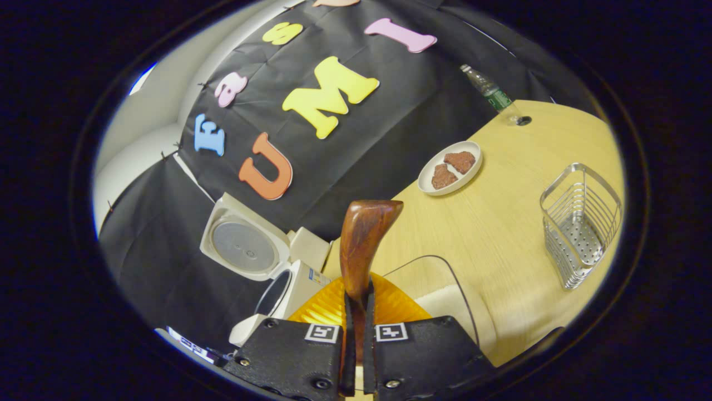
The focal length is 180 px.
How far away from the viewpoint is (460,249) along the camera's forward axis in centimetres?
25.5

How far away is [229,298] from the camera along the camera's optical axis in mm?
682

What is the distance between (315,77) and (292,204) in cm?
68.6

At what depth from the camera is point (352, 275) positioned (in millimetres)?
100

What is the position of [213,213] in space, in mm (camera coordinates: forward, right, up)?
(334, -355, -26)

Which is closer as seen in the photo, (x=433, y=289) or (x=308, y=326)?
(x=308, y=326)

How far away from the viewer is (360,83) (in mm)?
544

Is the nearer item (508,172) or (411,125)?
(508,172)

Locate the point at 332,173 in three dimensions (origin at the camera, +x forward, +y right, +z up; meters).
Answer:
(0.734, -0.103, 0.143)

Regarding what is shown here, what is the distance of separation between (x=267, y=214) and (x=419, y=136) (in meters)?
0.86

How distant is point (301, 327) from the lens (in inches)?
2.36

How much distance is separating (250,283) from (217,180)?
70.3cm

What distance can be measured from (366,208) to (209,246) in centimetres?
53.8

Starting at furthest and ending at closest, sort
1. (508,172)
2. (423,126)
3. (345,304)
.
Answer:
(423,126)
(508,172)
(345,304)

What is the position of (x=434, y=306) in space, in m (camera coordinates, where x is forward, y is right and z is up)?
(0.199, 0.111, -0.167)

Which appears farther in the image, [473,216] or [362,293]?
[473,216]

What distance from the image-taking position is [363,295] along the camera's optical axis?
10.4 centimetres

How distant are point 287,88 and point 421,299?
925 mm

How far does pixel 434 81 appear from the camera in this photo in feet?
1.54

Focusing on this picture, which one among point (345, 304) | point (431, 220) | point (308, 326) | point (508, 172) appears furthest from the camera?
point (431, 220)

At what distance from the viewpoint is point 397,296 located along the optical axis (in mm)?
99

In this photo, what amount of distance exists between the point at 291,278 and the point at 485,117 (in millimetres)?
872

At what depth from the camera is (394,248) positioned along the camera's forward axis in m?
0.41
